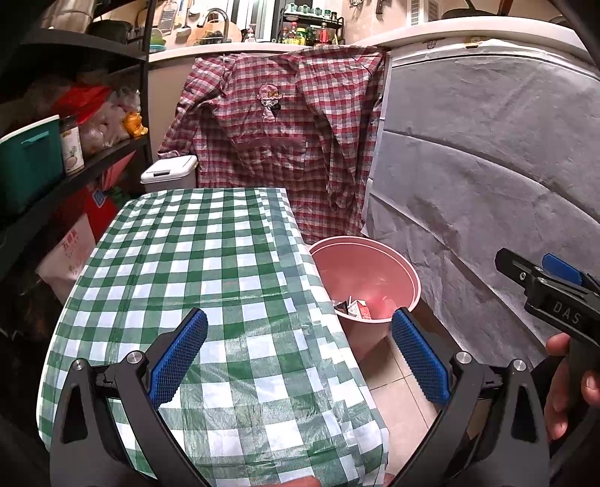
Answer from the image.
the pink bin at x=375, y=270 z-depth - 0.552 m
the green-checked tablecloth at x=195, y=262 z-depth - 0.375 m
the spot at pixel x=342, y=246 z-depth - 0.543 m
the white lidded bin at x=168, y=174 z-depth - 0.677 m
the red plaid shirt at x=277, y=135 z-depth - 0.783 m
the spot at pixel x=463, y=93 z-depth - 0.277 m
